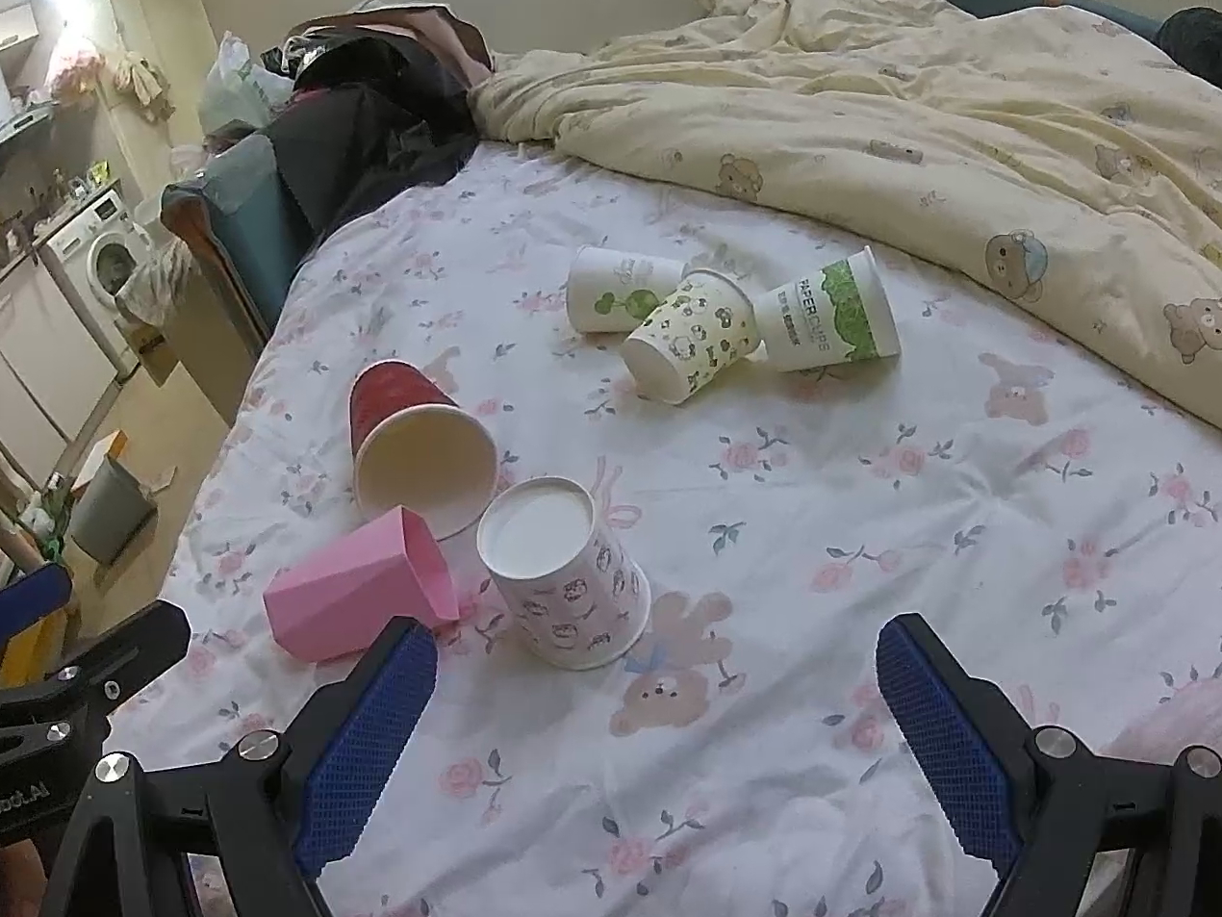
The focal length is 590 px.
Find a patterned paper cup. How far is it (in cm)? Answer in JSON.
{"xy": [570, 575], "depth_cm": 22.8}
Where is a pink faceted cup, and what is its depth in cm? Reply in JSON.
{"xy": [353, 590], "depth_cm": 25.6}
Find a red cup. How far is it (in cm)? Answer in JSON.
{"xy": [416, 460], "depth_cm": 30.8}
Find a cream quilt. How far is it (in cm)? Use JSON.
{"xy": [1065, 128], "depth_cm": 43.4}
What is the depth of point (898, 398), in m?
0.340
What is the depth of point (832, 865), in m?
0.175
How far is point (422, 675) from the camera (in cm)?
10.7
